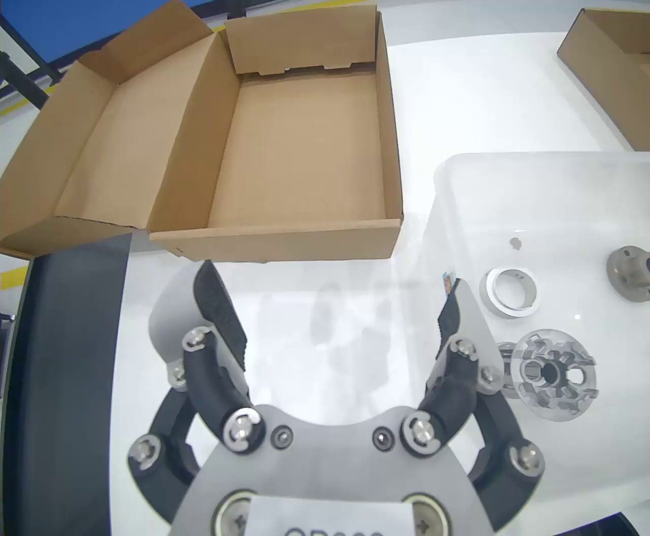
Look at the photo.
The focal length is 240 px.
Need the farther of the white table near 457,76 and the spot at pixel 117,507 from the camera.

the white table near 457,76

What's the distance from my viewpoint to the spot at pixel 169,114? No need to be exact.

26 cm

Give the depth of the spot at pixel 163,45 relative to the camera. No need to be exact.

31 cm

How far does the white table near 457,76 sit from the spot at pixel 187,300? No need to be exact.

42 cm

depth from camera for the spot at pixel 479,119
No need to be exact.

28 cm

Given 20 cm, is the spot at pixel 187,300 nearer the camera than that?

yes

